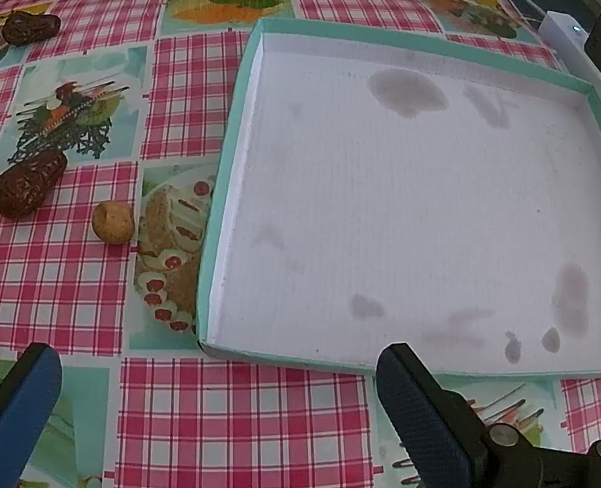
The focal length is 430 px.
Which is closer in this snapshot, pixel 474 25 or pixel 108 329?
pixel 108 329

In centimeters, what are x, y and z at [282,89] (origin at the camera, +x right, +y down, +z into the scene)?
(-1.0, -10.7, 28.3)

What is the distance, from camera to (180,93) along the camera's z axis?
283 mm

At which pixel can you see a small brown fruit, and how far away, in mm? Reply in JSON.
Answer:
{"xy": [113, 222], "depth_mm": 210}

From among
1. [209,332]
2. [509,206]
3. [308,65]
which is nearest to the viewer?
[209,332]

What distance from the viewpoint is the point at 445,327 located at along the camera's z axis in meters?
0.22

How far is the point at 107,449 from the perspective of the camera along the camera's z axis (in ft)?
0.57

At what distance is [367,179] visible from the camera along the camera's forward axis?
0.25 meters

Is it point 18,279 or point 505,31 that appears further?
point 505,31

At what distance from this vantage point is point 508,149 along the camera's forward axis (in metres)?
0.28

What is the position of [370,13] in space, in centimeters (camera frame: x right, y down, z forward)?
(7.0, -20.0, 33.2)

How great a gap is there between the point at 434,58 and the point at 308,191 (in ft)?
0.52

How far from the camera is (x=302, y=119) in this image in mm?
272

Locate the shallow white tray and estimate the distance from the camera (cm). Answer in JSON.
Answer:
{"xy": [218, 200], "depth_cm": 20.8}

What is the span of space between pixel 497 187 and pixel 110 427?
0.882 feet

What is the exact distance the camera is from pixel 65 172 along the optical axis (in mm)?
244

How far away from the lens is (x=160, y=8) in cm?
32.5

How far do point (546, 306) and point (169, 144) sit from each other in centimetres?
25.9

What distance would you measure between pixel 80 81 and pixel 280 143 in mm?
173
